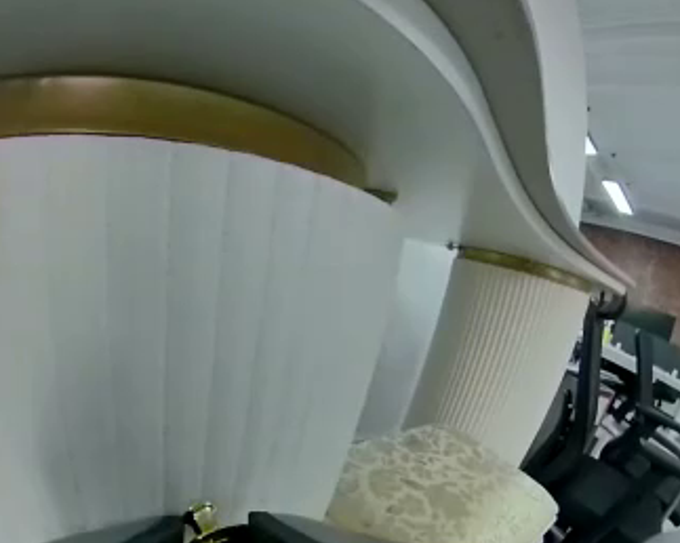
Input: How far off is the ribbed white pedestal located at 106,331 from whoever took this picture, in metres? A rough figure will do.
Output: 0.06
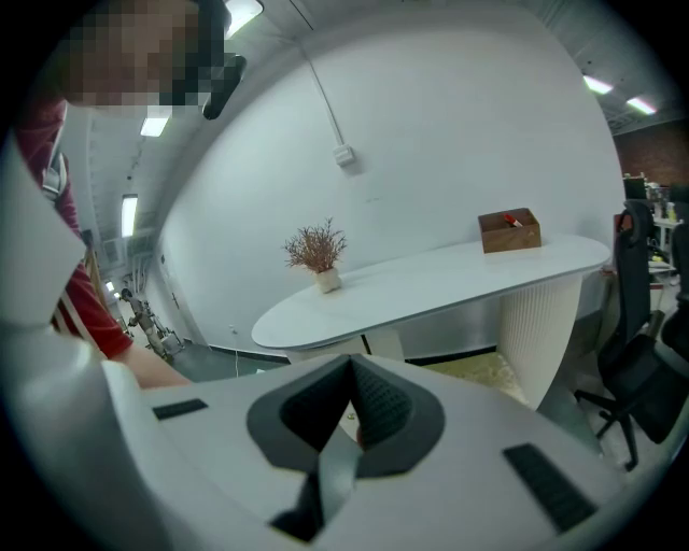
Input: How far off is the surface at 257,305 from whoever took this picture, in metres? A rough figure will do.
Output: 1.28
